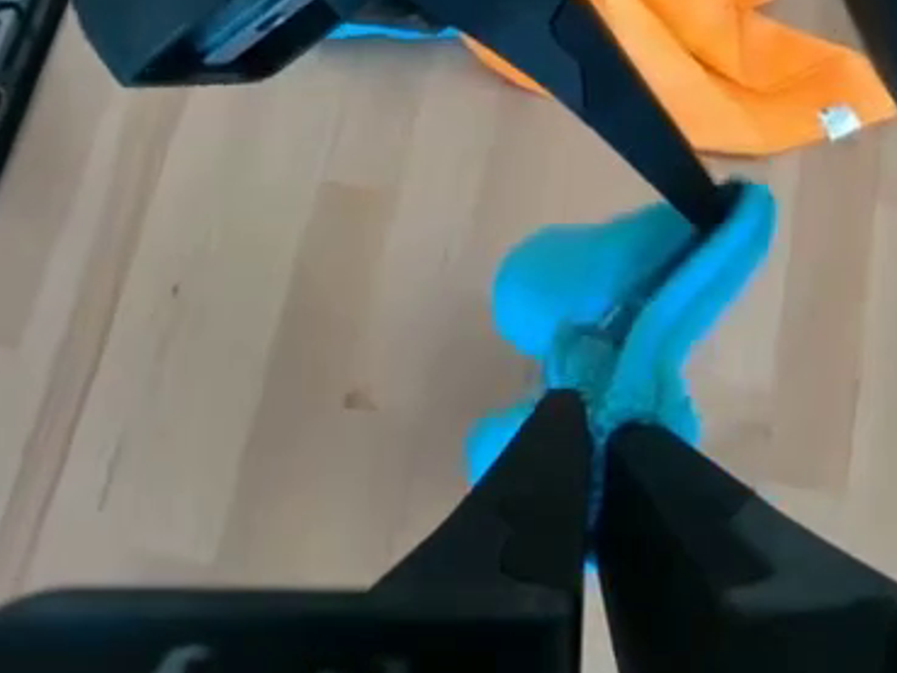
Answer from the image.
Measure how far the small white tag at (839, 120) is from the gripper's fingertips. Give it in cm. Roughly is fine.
approx. 45 centimeters

